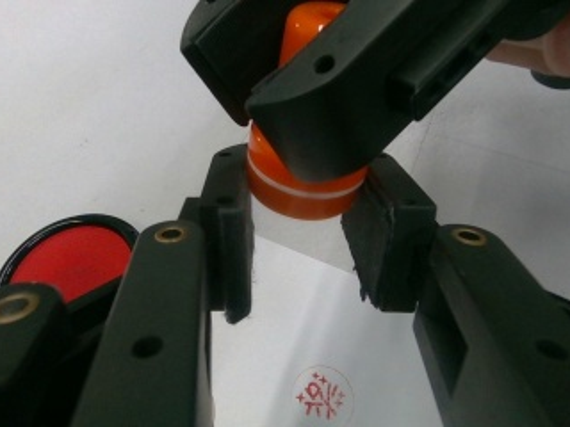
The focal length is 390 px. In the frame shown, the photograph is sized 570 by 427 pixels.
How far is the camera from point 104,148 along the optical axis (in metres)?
0.22

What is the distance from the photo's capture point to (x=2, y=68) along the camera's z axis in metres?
0.26

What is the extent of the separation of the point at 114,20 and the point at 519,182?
0.986 ft

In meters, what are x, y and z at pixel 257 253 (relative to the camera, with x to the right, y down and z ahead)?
(-0.013, 0.019, 0.179)

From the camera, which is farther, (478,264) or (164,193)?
(164,193)

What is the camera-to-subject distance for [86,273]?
16.2 cm

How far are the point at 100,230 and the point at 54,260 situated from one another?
0.075 ft

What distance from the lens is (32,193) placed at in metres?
0.20

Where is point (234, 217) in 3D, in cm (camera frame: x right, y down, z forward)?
(-1.0, 0.1, 7.5)

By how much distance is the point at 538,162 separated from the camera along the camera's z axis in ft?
0.67

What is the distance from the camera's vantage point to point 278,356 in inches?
6.04

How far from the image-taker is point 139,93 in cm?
24.4

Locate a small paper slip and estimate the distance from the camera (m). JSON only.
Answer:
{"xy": [287, 356], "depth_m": 0.153}

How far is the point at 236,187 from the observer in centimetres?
8.2

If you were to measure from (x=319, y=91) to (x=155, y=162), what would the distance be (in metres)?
0.17

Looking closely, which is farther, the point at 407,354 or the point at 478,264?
the point at 407,354

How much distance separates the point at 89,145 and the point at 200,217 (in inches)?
6.96

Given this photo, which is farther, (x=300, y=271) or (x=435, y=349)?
(x=300, y=271)
